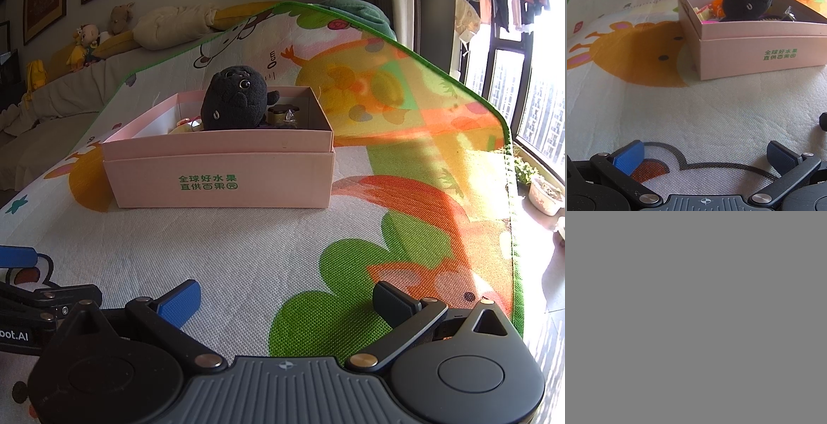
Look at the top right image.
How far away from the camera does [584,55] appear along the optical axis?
0.26 m

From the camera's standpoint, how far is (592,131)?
0.17 m

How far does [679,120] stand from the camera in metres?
0.18

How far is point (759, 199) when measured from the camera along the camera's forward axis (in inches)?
2.40

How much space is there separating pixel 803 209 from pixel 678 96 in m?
0.17

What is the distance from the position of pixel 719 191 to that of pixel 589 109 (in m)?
0.15

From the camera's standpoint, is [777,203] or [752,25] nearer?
[777,203]

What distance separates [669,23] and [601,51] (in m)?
0.14

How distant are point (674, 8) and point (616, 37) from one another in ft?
0.67

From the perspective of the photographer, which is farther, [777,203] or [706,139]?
[706,139]

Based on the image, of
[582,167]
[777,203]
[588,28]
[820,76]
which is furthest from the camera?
[588,28]

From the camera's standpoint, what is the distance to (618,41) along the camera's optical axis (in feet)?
0.95

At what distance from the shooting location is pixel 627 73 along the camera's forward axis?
231mm

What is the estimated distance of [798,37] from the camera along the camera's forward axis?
0.638ft

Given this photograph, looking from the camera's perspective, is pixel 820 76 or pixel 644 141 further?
pixel 820 76

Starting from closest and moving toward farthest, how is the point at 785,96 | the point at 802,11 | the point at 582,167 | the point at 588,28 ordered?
1. the point at 582,167
2. the point at 785,96
3. the point at 802,11
4. the point at 588,28

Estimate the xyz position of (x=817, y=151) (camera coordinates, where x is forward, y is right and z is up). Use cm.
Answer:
(14.6, 10.9, -4.3)

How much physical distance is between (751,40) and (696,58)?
0.07 meters

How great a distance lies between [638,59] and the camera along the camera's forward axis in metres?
0.25

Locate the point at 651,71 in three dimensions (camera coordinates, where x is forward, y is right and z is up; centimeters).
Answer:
(23.3, -5.7, 4.2)

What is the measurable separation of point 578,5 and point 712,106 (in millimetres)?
703

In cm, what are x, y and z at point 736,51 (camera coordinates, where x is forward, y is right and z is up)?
(19.5, 4.2, 5.7)

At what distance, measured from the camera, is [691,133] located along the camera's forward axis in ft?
0.55
